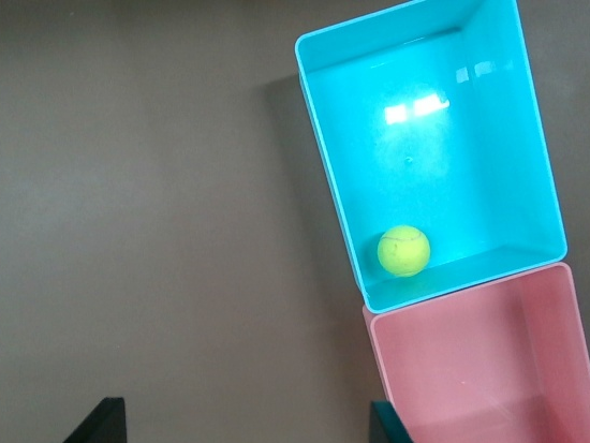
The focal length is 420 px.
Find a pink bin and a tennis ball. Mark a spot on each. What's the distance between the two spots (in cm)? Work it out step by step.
Pink bin: pixel (484, 365), depth ≈ 59.3 cm
Tennis ball: pixel (402, 246), depth ≈ 51.7 cm
Gap in the image plane ≈ 22.0 cm
Depth gap = 59.3 − 51.7 = 7.6 cm
Total distance = √(gap in the image plane² + depth gap²) = √(22.0² + 7.6²) = 23.3 cm
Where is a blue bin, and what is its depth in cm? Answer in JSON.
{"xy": [419, 93], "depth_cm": 54.9}
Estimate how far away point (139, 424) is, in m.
0.600
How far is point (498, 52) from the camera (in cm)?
48.3
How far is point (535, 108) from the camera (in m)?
0.454
